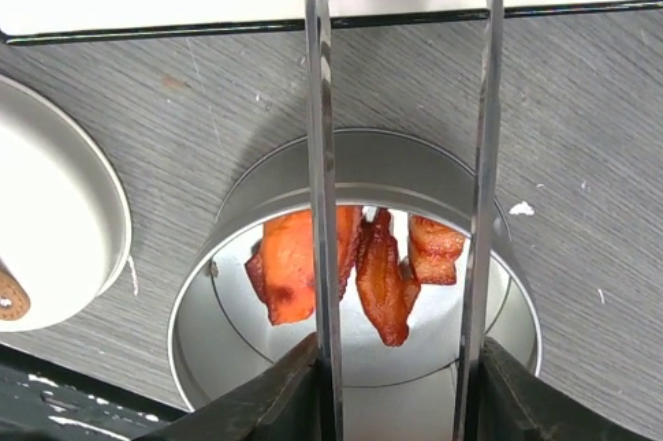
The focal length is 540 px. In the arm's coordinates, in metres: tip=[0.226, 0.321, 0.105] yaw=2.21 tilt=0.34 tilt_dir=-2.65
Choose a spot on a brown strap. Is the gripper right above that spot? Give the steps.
Brown strap: pixel (3, 299)
Going straight down, the gripper lands at: (392, 228)
Error right in the image ≈ -0.158 m
Error up in the image ≈ -0.025 m
Image right, in the arm's axes = (cos(yaw), sin(yaw)) = (cos(2.21), sin(2.21)) = (-0.597, 0.803)
Image up, in the arm's axes = (-sin(yaw), cos(yaw)) = (-0.803, -0.597)
Move = error right × image right + error up × image up = -0.158 × (-0.597, 0.803) + (-0.025) × (-0.803, -0.597) = (0.114, -0.112) m
Goal = tip + move = (0.226, 0.321) + (0.114, -0.112) = (0.340, 0.209) m
Length of the move = √(0.114² + (-0.112)²) = 0.160 m
Lined up (within 0.02 m)? 0.160 ≥ 0.02, so no
